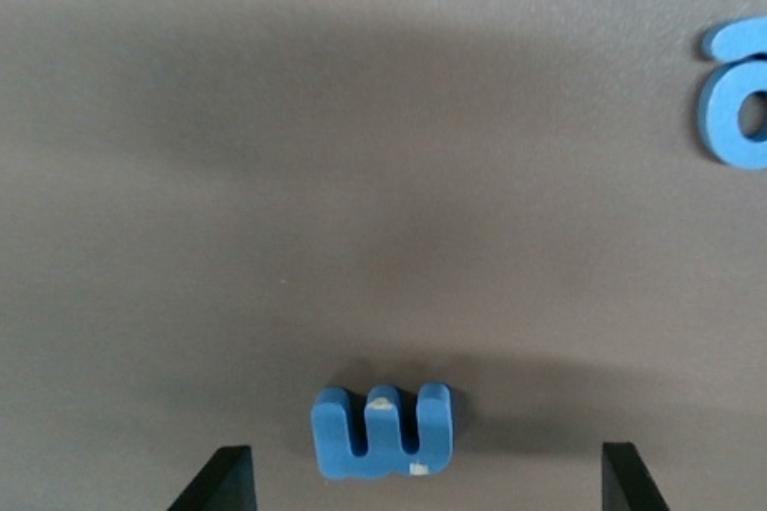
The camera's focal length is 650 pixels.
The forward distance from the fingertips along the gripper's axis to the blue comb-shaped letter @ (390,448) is 0.5 centimeters.
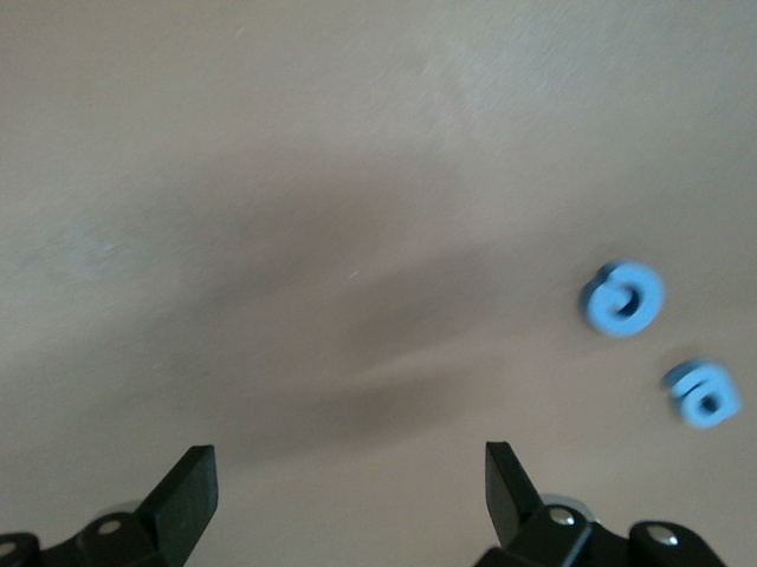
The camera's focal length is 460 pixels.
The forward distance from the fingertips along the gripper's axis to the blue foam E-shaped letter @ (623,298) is 4.2 centimeters.
